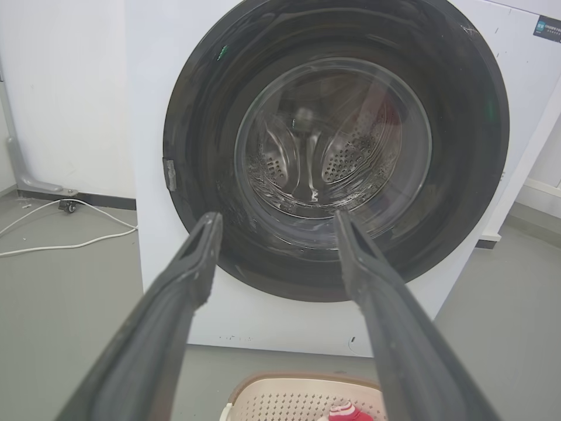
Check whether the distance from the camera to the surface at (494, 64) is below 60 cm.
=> Yes
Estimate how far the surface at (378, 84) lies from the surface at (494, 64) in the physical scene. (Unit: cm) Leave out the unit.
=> 13.9
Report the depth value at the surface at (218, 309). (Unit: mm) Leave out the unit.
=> 589
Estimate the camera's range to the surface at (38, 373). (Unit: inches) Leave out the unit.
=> 22.5
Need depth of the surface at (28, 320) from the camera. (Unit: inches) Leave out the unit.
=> 26.5
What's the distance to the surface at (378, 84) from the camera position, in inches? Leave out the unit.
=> 15.7
